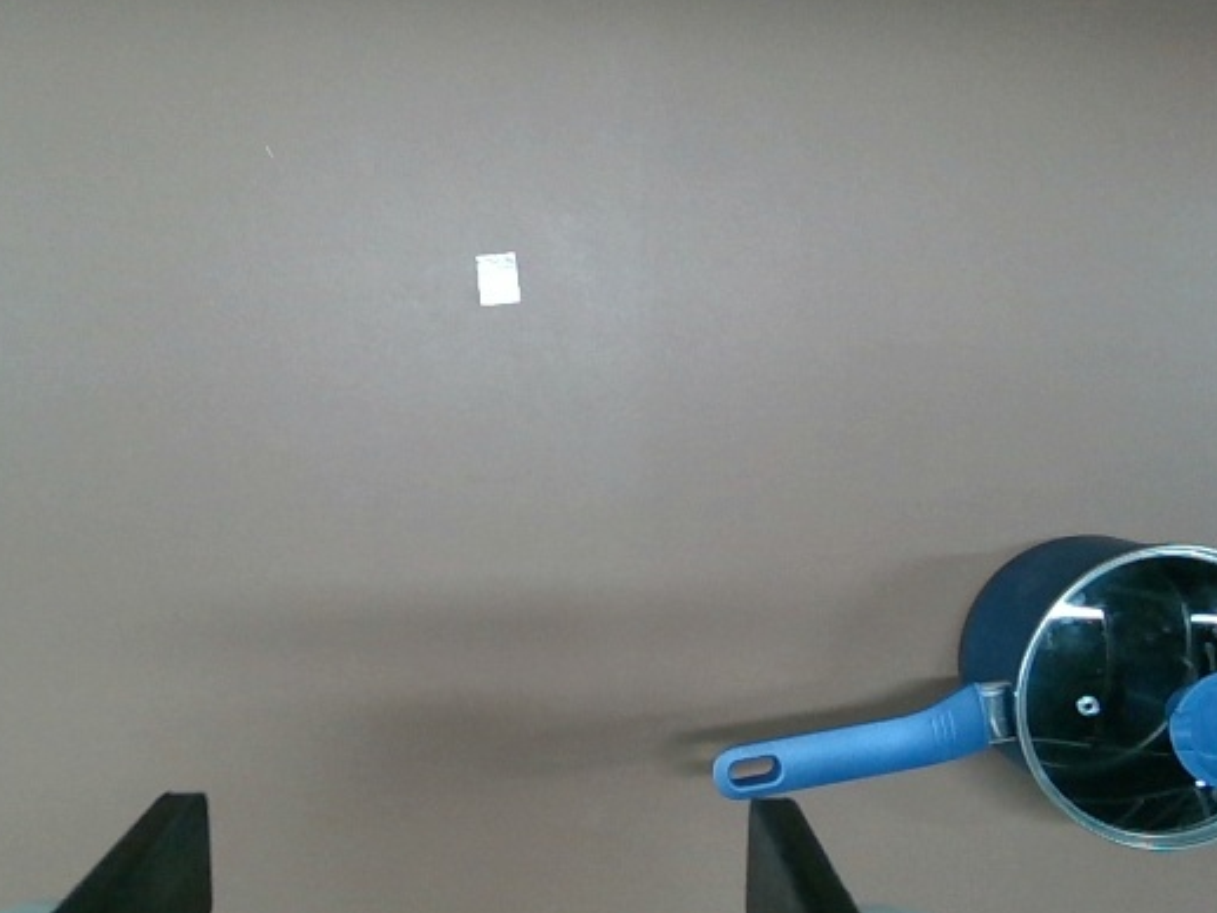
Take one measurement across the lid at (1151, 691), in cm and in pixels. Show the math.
Real span ≈ 16.5 cm
Endpoints: (1151, 549), (1151, 845)
Span in the image = 845 - 549 = 296 px
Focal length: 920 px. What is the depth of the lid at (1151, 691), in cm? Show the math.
Distance from the camera = focal length × real span / span in the image = 920 × 16.5 / 296 = 51.3 cm
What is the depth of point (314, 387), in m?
0.568
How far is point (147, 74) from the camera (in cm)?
55.5
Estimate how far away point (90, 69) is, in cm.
55.5
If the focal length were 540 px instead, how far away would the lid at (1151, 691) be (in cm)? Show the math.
Distance from the camera = focal length × real span / span in the image = 540 × 16.5 / 296 = 30.1 cm
